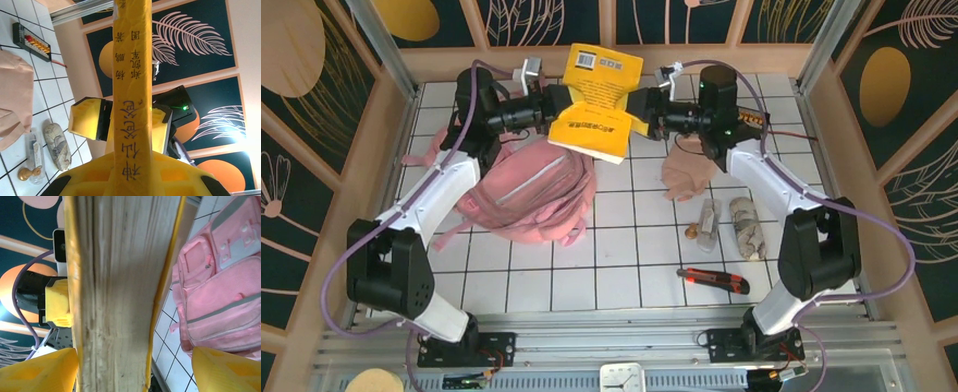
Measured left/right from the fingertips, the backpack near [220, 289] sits 196 mm to the right.
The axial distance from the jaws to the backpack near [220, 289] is 255 mm.
